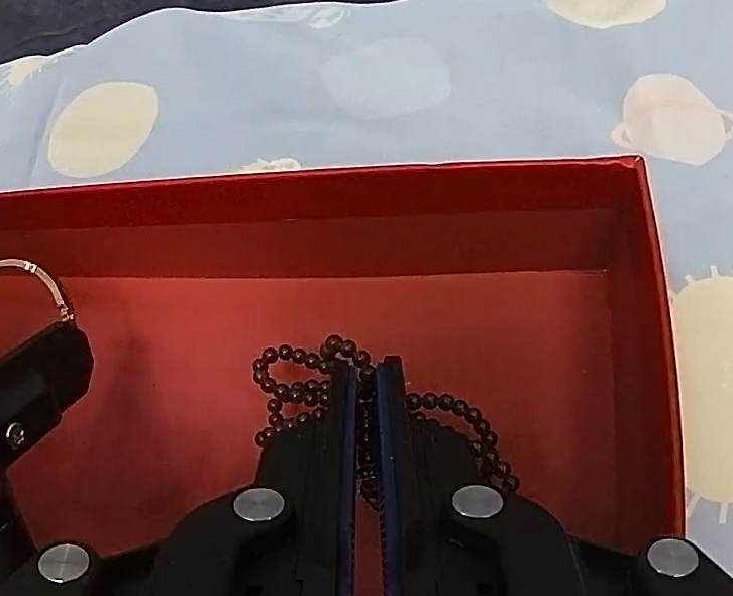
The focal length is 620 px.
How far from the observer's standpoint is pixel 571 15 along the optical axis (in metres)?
0.195

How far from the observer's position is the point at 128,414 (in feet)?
0.557

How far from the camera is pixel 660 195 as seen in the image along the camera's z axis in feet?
0.532

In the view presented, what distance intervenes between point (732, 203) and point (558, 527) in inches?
4.99

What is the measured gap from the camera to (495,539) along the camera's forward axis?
0.244 ft

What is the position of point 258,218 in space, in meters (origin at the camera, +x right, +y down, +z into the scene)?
(-0.026, -0.019, 0.148)

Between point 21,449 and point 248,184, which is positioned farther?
point 248,184

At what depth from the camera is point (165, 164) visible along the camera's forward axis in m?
0.210

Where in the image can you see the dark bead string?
(308,362)

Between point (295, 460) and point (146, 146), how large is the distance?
16.0 cm

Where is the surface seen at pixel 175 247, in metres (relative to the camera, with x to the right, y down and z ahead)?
(-0.052, -0.013, 0.165)

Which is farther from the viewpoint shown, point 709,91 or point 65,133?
point 65,133

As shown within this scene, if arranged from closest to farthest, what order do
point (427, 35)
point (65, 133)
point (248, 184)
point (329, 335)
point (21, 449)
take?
1. point (21, 449)
2. point (248, 184)
3. point (329, 335)
4. point (427, 35)
5. point (65, 133)

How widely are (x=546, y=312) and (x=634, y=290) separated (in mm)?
36

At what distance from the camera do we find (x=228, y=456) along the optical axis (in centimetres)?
15.9

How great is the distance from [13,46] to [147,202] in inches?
29.46

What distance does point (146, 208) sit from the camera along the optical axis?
0.489ft

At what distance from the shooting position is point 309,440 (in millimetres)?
99
